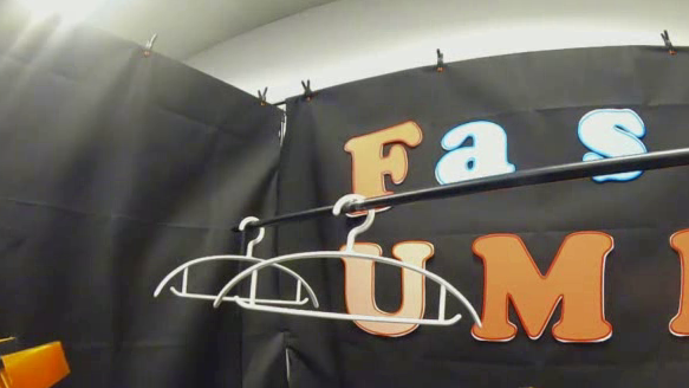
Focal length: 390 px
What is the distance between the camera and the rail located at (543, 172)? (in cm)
34.6 cm from the camera.
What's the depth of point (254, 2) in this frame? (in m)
The camera is 2.419 m from point (254, 2).
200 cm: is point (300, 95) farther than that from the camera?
No.
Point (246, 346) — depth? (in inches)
The depth is 48.7 in.
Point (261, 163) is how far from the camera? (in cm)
It's 155.7 cm away.
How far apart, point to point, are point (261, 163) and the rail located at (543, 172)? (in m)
~1.334 m
